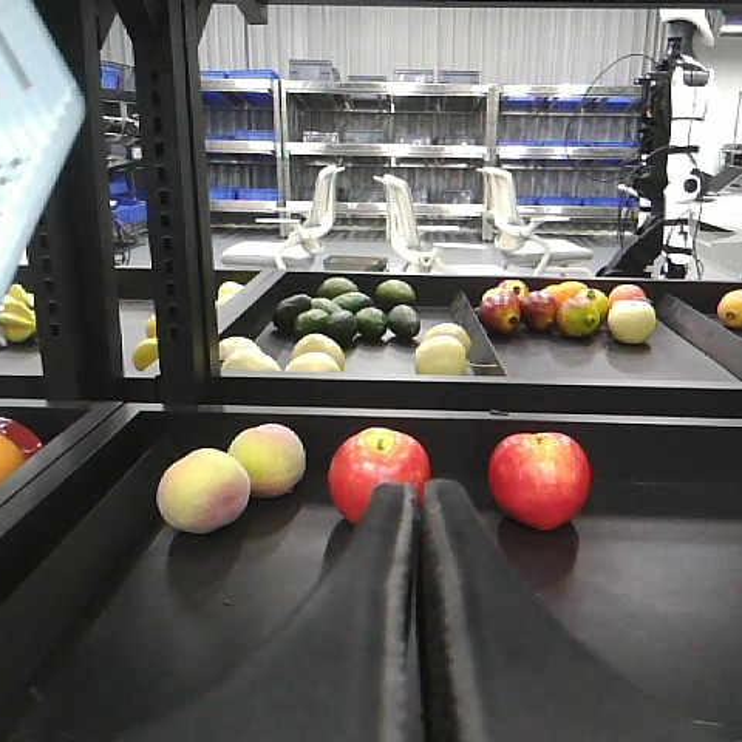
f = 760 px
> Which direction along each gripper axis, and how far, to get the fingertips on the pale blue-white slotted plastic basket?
Left: 20.3 centimeters, up: 4.8 centimeters, forward: 30.8 centimeters.
